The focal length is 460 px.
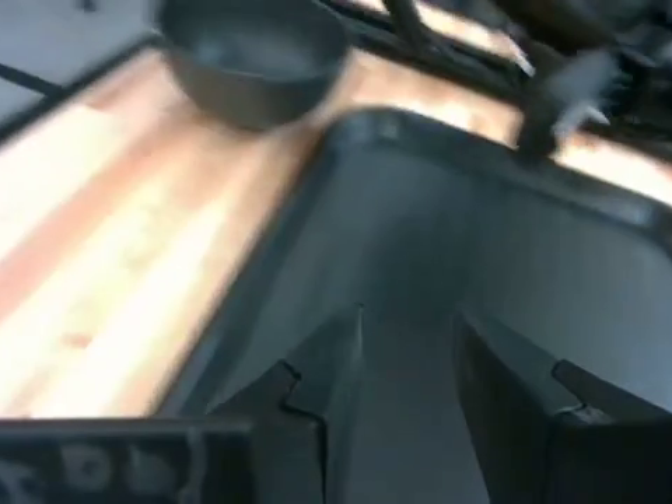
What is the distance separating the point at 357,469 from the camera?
0.748 feet

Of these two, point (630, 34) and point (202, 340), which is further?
point (202, 340)

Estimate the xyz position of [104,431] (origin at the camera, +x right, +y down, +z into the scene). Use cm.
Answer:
(-1.8, 1.4, 3.7)

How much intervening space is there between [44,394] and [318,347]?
8.26 inches

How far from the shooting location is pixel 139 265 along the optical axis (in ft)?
0.936

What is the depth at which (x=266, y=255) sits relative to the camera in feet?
0.970

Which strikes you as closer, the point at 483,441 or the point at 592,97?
the point at 483,441

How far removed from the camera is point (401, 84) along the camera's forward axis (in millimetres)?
470

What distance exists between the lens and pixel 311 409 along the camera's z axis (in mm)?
61

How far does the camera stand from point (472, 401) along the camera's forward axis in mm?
88

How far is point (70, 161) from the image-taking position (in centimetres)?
32.8

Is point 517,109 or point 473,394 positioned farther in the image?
point 517,109

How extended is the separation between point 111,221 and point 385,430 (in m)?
0.213

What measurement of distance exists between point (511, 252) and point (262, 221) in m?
0.189

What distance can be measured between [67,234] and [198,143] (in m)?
0.117

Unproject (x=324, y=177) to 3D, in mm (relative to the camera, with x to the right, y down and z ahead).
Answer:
(-9, -59, 361)

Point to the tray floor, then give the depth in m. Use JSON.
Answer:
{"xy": [487, 266], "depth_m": 0.329}

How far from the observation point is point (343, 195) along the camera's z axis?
354mm
